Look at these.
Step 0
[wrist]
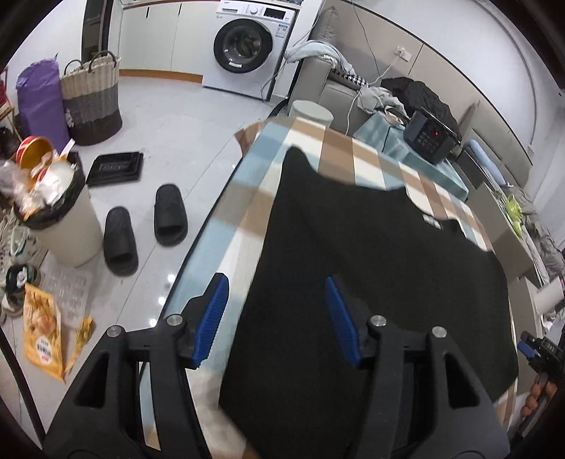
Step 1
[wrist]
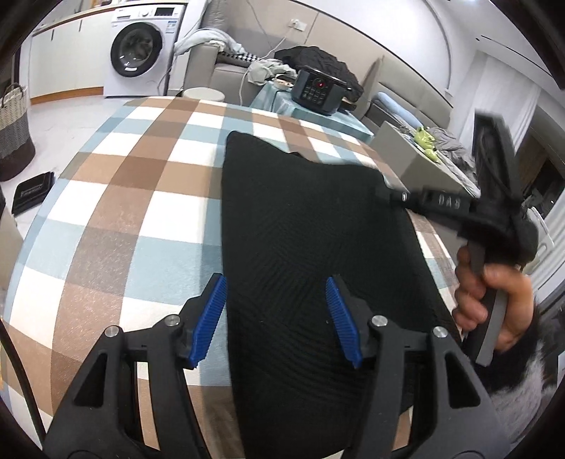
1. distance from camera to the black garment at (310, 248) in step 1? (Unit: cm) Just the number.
24.1
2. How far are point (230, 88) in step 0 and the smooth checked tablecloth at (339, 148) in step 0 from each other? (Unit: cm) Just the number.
191.9
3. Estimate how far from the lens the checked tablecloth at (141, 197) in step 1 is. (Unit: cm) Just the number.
23.5
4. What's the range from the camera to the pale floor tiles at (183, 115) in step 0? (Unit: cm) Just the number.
140.5
